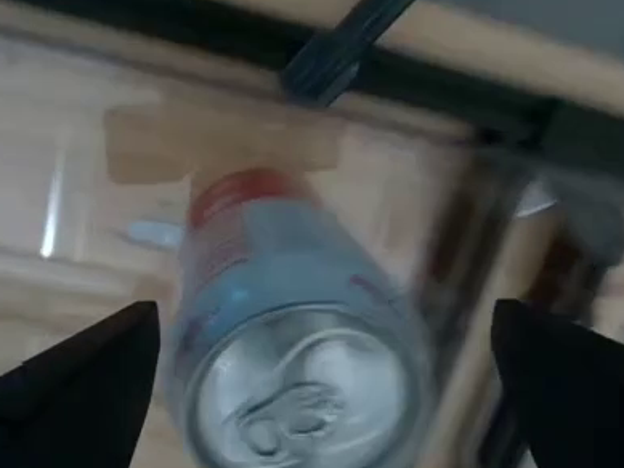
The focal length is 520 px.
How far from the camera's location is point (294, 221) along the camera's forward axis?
16.6 centimetres

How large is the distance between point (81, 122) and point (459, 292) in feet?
0.62

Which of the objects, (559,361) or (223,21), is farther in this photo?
(223,21)

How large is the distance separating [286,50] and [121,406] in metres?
0.16

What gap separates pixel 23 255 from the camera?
8.51 inches

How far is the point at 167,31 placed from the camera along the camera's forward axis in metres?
0.19

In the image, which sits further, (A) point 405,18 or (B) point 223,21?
(A) point 405,18

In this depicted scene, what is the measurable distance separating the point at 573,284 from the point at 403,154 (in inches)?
4.02

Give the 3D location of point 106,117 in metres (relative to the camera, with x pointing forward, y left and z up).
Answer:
(0.206, 0.084, 0.048)

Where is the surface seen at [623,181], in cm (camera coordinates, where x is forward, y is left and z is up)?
(23.2, -13.1, 2.2)

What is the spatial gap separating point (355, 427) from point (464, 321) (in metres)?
0.15

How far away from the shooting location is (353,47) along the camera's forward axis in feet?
0.63

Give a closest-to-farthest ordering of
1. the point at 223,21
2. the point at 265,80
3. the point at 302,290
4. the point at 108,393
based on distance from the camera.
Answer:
the point at 108,393
the point at 302,290
the point at 223,21
the point at 265,80

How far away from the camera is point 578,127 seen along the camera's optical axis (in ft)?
0.73

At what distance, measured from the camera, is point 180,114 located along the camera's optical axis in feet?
0.69

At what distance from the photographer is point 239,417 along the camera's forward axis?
12.3 cm

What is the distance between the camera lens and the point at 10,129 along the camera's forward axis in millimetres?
200
